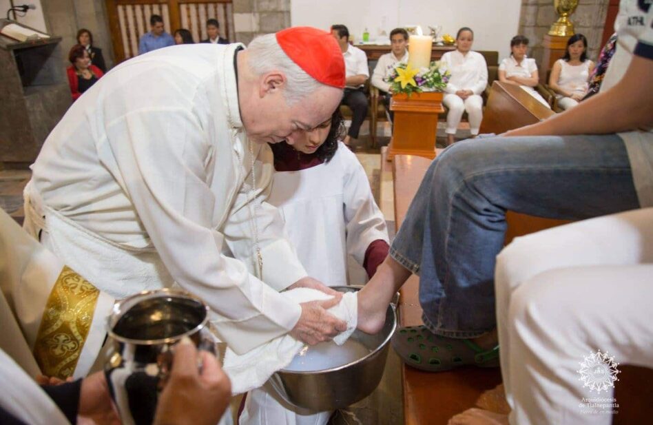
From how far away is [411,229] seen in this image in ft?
4.20

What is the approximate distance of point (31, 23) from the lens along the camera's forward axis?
27.7 ft

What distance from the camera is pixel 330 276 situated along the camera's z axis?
222 centimetres

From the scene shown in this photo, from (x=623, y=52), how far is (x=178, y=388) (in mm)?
1133

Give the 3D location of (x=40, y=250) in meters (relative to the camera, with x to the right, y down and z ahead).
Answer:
(-0.74, 0.10, 1.37)

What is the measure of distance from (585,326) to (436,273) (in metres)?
0.46

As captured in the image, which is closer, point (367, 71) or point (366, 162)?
point (366, 162)

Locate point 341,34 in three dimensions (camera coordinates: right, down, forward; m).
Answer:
(0.19, -2.23, 6.59)

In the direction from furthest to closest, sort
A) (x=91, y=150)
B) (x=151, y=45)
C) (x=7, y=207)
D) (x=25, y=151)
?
(x=151, y=45), (x=25, y=151), (x=7, y=207), (x=91, y=150)

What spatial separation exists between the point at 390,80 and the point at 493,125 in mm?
2058

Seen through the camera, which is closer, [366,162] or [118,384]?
[118,384]

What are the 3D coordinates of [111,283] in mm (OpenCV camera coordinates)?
(-650, 214, 1589)

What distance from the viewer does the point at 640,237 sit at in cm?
85

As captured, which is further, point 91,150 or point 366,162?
point 366,162

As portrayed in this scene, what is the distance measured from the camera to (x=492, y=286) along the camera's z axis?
1173 millimetres

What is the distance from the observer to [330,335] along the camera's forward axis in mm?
1542

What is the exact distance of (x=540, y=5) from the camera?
750cm

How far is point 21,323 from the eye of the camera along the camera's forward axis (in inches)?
50.4

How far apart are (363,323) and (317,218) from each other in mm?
727

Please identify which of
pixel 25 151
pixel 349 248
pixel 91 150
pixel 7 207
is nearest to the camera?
pixel 91 150

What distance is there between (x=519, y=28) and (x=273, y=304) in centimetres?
754

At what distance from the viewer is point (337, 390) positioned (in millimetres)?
1473

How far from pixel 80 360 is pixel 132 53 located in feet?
31.1
